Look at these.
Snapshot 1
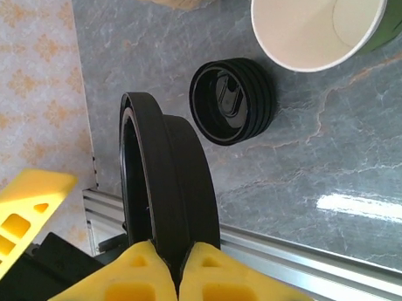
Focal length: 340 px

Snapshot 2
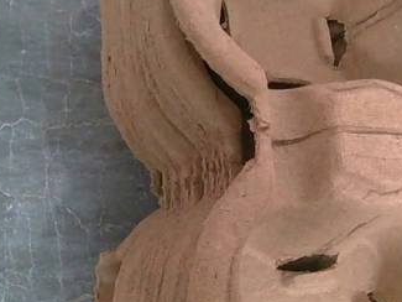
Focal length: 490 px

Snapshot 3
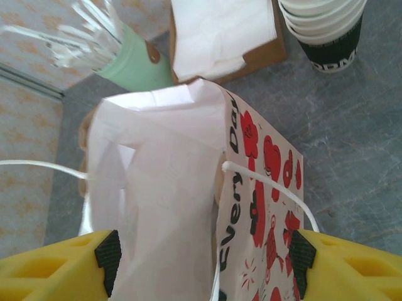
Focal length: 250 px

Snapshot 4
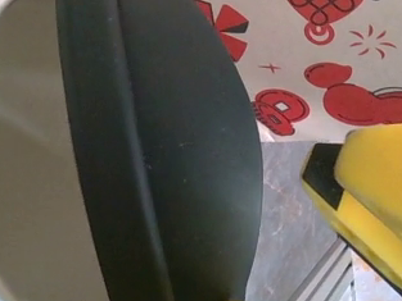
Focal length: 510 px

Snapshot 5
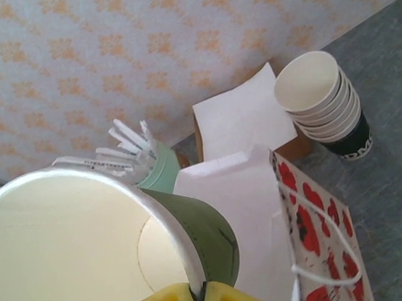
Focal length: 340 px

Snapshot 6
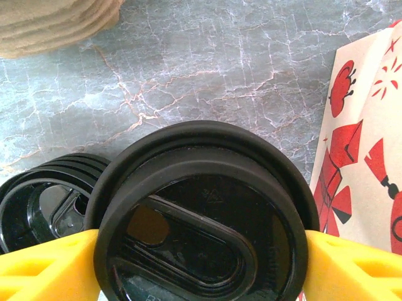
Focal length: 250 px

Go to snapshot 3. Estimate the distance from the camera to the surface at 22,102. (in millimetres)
Roughly 797 mm from the viewpoint.

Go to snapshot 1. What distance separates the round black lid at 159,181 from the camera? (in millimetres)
It's 98 mm away.

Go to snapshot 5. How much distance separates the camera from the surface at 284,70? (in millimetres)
Roughly 472 mm.

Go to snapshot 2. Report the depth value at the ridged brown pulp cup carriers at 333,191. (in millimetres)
I'd say 111 mm.

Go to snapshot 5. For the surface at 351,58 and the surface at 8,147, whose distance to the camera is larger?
My answer is the surface at 8,147.

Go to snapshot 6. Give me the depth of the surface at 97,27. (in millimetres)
129 mm or so.

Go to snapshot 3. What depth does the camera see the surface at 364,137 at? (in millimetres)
Roughly 327 mm from the viewpoint.

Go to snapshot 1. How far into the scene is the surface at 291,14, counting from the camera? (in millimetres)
Somewhere near 266 mm.

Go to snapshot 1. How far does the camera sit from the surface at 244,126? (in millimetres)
Roughly 340 mm.

